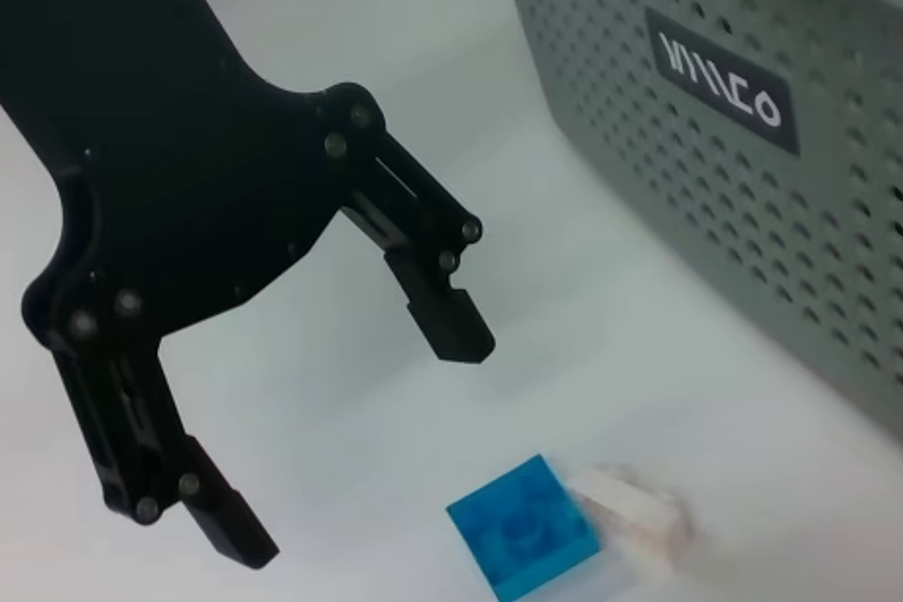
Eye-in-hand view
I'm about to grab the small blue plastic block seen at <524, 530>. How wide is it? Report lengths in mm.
30 mm
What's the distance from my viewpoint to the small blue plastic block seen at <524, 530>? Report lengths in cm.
32.4 cm
